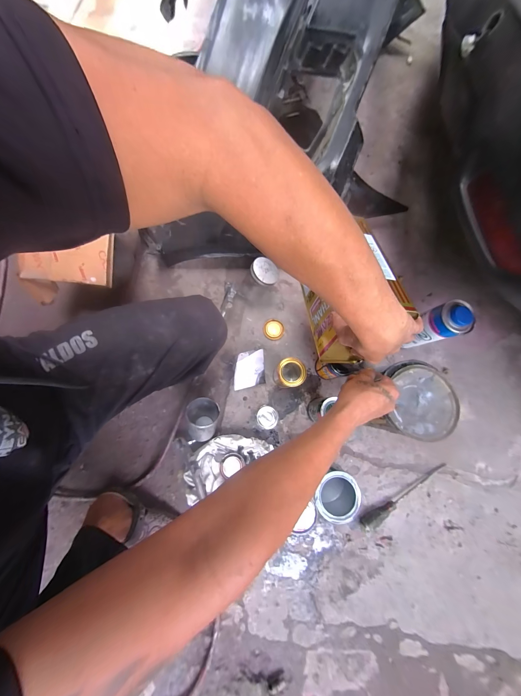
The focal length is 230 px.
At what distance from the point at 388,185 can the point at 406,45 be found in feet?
2.23

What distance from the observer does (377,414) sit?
0.37 metres

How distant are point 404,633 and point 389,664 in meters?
0.08

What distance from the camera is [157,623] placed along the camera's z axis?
0.541 ft

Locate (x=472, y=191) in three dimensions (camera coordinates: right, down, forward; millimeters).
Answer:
(368, -272, 402)

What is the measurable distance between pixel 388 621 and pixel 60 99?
1.01 m

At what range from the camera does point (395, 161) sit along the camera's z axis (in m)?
0.86

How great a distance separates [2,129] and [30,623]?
0.28m

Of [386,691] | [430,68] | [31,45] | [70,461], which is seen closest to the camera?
[31,45]

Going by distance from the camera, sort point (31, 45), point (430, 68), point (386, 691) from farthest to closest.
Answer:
point (430, 68) > point (386, 691) > point (31, 45)

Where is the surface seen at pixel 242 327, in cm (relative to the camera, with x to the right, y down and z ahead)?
(-5.7, -6.3, 72.2)

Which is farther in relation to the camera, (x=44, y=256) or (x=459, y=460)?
(x=459, y=460)

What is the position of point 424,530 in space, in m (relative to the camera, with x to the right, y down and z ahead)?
(0.442, 0.491, 0.623)

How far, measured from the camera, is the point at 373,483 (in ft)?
2.09

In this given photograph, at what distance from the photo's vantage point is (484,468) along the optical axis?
0.65 meters

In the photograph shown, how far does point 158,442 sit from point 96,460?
175 mm

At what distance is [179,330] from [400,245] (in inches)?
31.95

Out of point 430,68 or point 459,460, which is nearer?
point 459,460

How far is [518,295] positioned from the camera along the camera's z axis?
37.9cm

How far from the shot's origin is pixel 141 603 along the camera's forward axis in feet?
0.54

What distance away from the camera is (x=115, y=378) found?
1.390ft

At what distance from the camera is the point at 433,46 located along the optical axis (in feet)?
3.16
